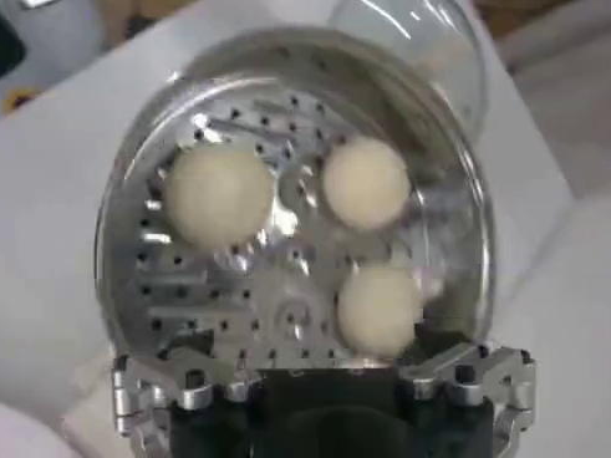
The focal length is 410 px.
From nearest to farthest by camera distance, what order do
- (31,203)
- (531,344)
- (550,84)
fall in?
(31,203) < (531,344) < (550,84)

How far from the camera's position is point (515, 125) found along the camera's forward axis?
0.707 m

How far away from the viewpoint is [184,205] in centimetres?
25.6

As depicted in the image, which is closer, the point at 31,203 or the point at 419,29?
the point at 31,203

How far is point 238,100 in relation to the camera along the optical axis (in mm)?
315

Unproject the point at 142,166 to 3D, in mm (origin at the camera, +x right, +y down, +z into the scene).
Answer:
(-113, -43, 278)

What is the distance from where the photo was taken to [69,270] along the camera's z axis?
1.261 ft

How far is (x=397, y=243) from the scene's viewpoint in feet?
1.219

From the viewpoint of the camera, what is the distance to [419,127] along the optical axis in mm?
336

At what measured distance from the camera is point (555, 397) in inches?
19.07

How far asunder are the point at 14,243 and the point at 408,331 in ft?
1.182

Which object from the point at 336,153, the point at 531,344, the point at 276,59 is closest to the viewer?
the point at 276,59

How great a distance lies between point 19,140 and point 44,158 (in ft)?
0.087

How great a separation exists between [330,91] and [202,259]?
0.178m

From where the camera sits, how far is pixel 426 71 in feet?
1.743

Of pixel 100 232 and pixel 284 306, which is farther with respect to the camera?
pixel 284 306

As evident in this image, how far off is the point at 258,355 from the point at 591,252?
1.930ft

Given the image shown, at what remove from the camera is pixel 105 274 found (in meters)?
0.205

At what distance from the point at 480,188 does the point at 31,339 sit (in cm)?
41.8

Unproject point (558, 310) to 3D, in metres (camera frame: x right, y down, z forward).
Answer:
(0.366, 0.118, 0.589)

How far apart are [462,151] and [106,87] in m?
0.354

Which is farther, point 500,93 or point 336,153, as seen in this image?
point 500,93

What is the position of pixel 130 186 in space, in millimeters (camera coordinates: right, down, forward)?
(-120, -29, 273)
